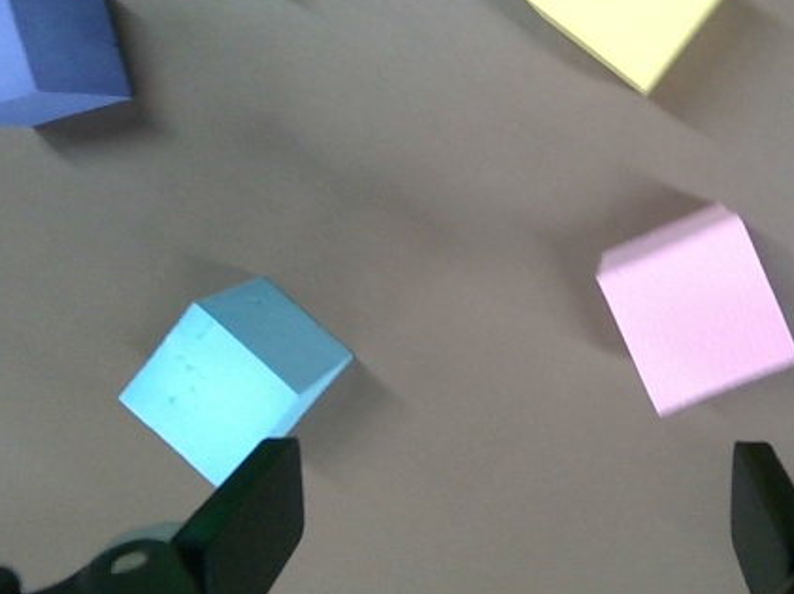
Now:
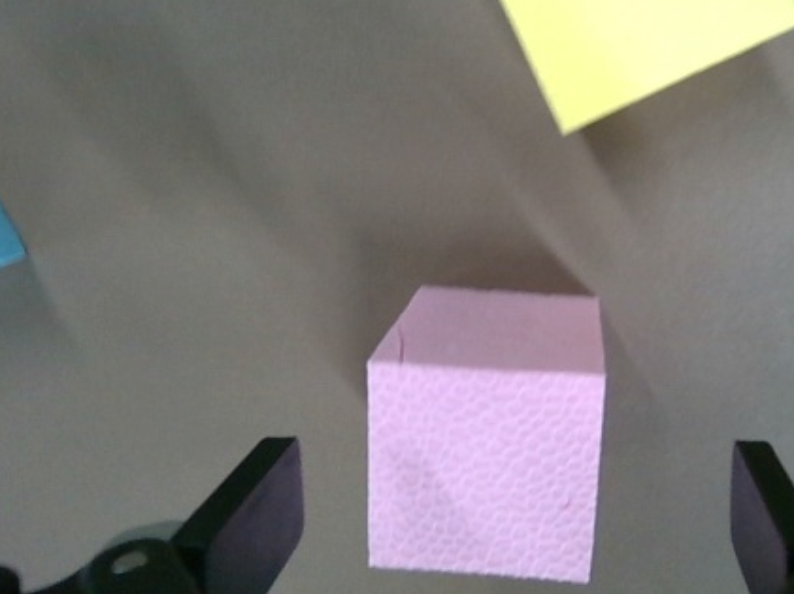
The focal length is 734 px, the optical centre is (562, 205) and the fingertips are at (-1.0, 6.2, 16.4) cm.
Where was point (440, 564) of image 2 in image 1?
[701, 387]
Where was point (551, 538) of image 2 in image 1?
[761, 338]
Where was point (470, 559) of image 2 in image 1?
[717, 375]
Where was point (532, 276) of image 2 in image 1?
[670, 210]
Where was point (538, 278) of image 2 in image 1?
[674, 210]
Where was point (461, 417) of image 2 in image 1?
[669, 290]
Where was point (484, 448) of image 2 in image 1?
[693, 304]
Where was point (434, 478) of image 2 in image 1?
[672, 336]
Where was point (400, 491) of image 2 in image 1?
[654, 353]
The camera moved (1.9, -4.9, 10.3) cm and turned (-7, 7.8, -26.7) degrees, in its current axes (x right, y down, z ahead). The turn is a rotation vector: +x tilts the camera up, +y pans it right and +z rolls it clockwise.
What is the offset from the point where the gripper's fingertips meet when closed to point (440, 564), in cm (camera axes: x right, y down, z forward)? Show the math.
In image 1: (701, 387)
Lens distortion: small
Without the rotation = (701, 387) rotated by (7, -7.8, 26.7) degrees = (528, 315)
Parallax in y = 315 − 564 = -249 px
Pixels from centre = 315 − 205 = 110 px
Depth = (focal length × move down − pixels from centre × move ahead) / parallax = (734 × (-4.9) − 110 × 10.3) / (-249) = (-3596.6 − 1133) / (-249) = -4729.6 / (-249) = 19.0 cm
Right of the camera = (x − centre x) × depth / focal length = (440 − 562) × 19.0 / 734 = -3.2 cm
Down from the camera = (y − centre y) × depth / focal length = (564 − 205) × 19.0 / 734 = 9.3 cm
Offset = (right, down, depth) − fingertips = (-3.2, 9.3, 19.0) − (-1.0, 6.2, 16.4) = (-2.2, 3.1, 2.6) cm
Between the fingers? no
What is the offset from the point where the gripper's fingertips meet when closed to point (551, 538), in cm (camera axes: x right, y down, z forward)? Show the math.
In image 1: (761, 338)
Lens distortion: small
Without the rotation = (761, 338) rotated by (7, -7.8, 26.7) degrees = (601, 297)
Parallax in y = 297 − 538 = -241 px
Pixels from centre = 297 − 205 = 92 px
Depth = (focal length × move down − pixels from centre × move ahead) / parallax = (734 × (-4.9) − 92 × 10.3) / (-241) = (-3596.6 − 947.6) / (-241) = -4544.2 / (-241) = 18.9 cm
Right of the camera = (x − centre x) × depth / focal length = (551 − 562) × 18.9 / 734 = -0.3 cm
Down from the camera = (y − centre y) × depth / focal length = (538 − 205) × 18.9 / 734 = 8.6 cm
Offset = (right, down, depth) − fingertips = (-0.3, 8.6, 18.9) − (-1.0, 6.2, 16.4) = (0.7, 2.4, 2.5) cm
Between the fingers? no
